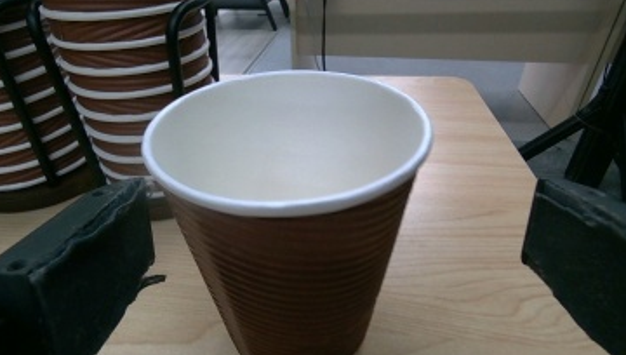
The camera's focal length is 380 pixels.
> Determine whether the spot at pixel <486, 33> is positioned farther from the camera than the spot at pixel <473, 321>. (Y/N)
Y.
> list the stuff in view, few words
paper cup, stacked cups, black rack, table, gripper fingers
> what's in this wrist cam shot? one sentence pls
An empty paper cup stands on a wooden table between two dark gripper fingers, with more cups stacked in a black rack behind it.
> Work out how far the cup stacks near <122, 35> is from the camera's viewpoint. (Unit: centimeters)
About 18.8 cm.
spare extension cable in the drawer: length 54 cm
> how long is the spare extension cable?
The spare extension cable is 54 cm long.
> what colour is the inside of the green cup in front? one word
Brown (cup)
